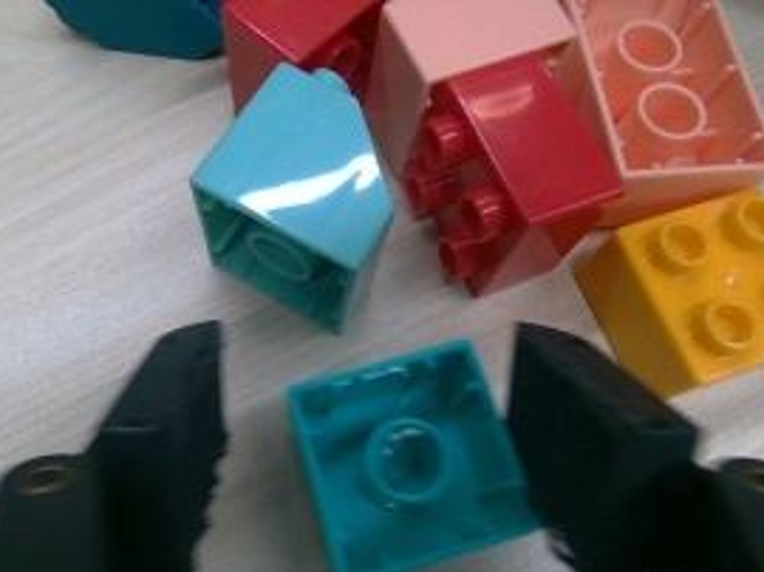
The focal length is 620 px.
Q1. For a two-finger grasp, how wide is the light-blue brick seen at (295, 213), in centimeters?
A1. Probably around 3.2 centimeters.

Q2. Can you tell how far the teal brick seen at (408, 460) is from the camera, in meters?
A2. Approximately 0.105 meters.

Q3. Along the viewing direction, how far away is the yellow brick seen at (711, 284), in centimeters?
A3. 11.1 centimeters.

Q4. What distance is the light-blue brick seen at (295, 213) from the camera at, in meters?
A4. 0.099 meters, roughly.

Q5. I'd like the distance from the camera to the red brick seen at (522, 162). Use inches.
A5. I'd estimate 4.1 inches.

